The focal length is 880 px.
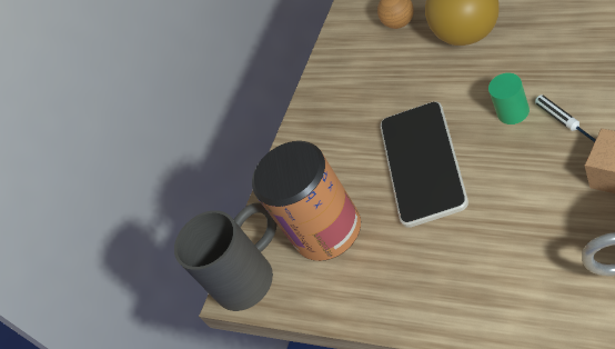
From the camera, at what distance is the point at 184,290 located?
4.750ft

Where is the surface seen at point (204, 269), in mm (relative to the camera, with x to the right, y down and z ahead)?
(-95, 88, 827)

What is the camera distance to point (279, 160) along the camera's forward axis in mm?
834

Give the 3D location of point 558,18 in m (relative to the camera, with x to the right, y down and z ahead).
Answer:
(0.277, -0.172, 0.952)

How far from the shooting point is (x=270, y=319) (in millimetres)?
869

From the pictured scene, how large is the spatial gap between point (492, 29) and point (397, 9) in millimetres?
114

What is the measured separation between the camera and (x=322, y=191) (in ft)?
2.667

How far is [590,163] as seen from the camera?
784 mm

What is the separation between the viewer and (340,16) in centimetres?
109.1

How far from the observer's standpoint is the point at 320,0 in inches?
69.93

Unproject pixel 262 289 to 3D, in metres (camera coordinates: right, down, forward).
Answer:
(-0.044, 0.114, 0.882)

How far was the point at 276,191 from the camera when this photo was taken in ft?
2.666

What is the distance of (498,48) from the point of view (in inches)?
37.79
